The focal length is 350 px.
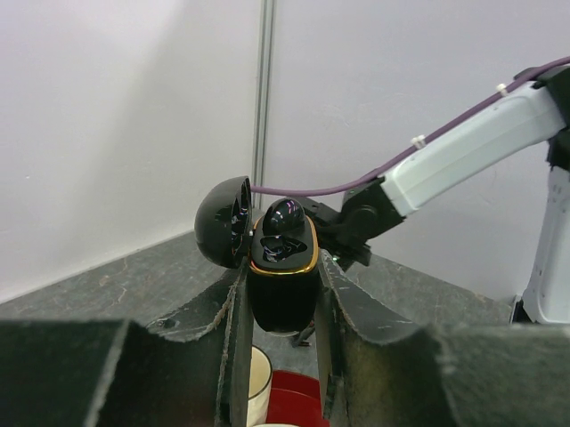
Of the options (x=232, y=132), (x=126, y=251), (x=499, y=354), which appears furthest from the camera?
(x=232, y=132)

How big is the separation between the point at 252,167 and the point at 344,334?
1005 mm

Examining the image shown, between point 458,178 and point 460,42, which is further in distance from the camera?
point 460,42

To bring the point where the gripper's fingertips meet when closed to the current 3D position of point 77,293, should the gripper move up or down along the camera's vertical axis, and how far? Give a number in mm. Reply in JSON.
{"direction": "down", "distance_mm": 122}

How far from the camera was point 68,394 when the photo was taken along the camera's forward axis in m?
0.029

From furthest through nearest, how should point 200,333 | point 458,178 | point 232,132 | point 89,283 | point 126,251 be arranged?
point 232,132, point 126,251, point 89,283, point 458,178, point 200,333

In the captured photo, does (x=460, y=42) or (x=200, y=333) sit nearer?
(x=200, y=333)

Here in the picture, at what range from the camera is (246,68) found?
35.93 inches

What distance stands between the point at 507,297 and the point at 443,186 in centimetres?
53.5

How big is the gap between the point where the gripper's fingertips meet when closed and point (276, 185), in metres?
0.898

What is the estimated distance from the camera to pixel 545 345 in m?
0.032

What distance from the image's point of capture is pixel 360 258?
434 millimetres

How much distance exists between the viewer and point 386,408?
0.051 metres

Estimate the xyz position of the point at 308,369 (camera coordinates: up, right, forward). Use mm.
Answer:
(-228, 27, 512)

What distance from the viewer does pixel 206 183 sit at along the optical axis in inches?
36.26

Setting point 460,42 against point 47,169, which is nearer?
point 47,169

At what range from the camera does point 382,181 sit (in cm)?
37.7

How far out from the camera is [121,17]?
0.629m

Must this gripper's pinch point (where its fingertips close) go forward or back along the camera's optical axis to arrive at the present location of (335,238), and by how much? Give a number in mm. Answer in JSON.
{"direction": "forward", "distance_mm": 271}

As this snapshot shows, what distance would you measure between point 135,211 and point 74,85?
0.917ft

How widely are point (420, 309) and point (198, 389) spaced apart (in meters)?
0.690

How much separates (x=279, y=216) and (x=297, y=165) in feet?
2.843

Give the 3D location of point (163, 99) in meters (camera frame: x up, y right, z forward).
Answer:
(0.251, -0.274, 0.750)

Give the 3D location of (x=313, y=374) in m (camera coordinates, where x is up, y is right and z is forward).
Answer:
(-0.231, 0.035, 0.505)

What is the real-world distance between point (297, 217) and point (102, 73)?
0.666 m

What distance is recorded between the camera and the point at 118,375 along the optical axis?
3.2 cm

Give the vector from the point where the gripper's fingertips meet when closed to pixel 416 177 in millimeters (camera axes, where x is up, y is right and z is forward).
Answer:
(59, 136, 220)
